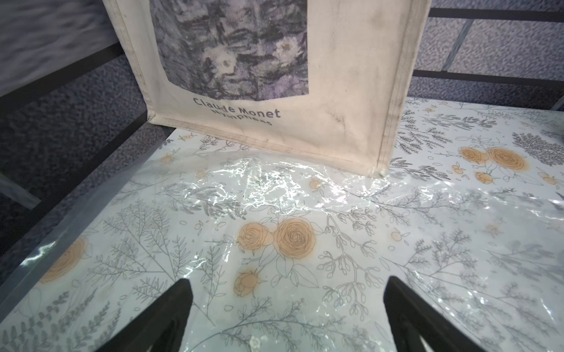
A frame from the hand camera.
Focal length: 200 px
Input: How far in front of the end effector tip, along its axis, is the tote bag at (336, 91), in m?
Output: About 0.14 m
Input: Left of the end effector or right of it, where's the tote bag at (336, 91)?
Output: Right
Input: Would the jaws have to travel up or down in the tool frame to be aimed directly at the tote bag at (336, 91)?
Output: Up
